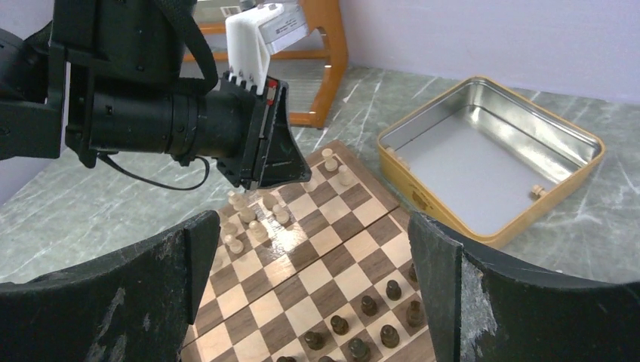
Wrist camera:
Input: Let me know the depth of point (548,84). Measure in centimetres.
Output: 46.9 cm
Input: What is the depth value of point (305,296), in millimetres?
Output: 347 mm
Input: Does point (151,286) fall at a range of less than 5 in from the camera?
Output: yes
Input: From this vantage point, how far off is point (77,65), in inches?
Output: 7.9 in
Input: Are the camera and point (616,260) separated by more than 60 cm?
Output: no
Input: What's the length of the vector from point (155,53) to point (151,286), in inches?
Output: 6.5 in
